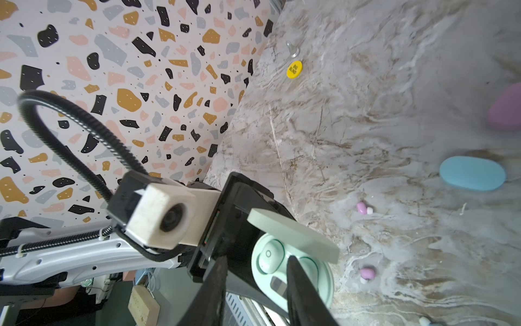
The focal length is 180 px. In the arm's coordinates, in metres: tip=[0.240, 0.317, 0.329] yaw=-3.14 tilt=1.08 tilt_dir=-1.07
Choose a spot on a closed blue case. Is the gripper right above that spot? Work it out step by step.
Closed blue case: pixel (472, 173)
Spot straight below the gripper: (375, 252)
Error right in the picture ≈ 0.141 m
Error up in the picture ≈ 0.093 m
Picture right, in the arm's axes = (cos(yaw), sin(yaw)) = (cos(-3.14), sin(-3.14)) = (-1.000, -0.002)
Picture up, in the arm's axes = (-sin(yaw), cos(yaw)) = (0.002, -1.000)
Move = error right · picture right + error up · picture up = 0.141 · (-1.000, -0.002) + 0.093 · (0.002, -1.000) = (-0.141, -0.093) m
Target = tip + move = (0.240, 0.317) + (-0.141, -0.093) = (0.099, 0.224) m
Distance to move = √((-0.141)² + (-0.093)²) = 0.169 m
Lined up (within 0.02 m)? 0.169 ≥ 0.02, so no
